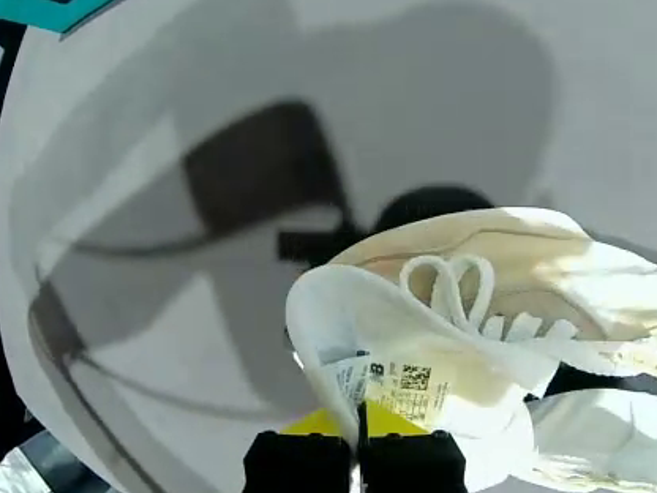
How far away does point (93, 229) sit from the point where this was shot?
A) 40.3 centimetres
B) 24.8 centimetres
B
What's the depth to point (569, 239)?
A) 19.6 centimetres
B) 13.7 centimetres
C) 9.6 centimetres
B
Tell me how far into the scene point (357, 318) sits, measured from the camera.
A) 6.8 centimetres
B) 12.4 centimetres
B
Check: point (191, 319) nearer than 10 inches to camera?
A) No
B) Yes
B
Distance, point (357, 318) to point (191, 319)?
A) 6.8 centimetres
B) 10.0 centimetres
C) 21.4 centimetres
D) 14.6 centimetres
D
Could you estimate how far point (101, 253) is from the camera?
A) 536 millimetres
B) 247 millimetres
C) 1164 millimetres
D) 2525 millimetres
B
